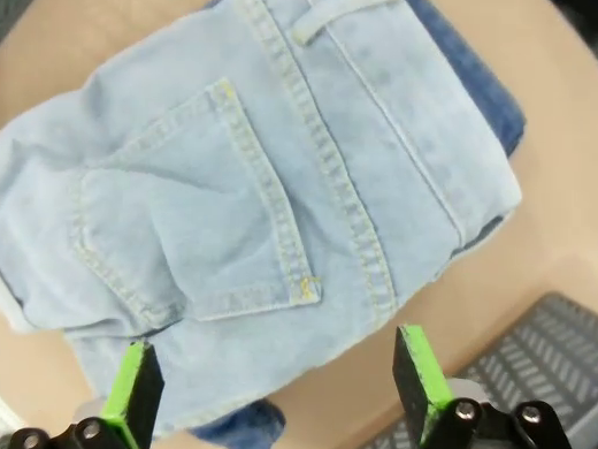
Distance to the surface at x=63, y=43 exceeds distance to the surface at x=162, y=31 by how much in cm? Answer: around 4.5 centimetres
Which sits further from the lens, the surface at x=175, y=319 or the surface at x=68, y=396? Answer: the surface at x=68, y=396
Where along the depth axis is the surface at x=299, y=190, counting from the camera in cm? Answer: around 20.4 centimetres
How far does the surface at x=431, y=69 lie from the point of view of this shot in cm? Answer: around 18.0 centimetres
I want to know how far the surface at x=481, y=108 is from the camera. Report lengths in cm. Answer: around 21.5 centimetres
